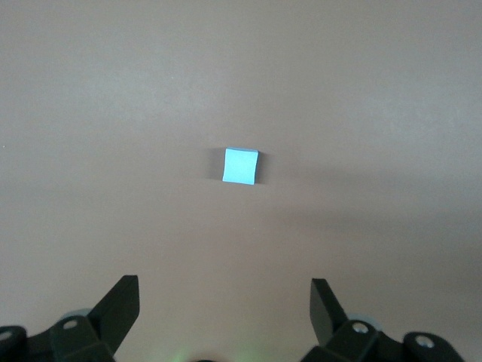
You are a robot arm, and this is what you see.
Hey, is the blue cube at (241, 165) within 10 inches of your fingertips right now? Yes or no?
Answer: No.
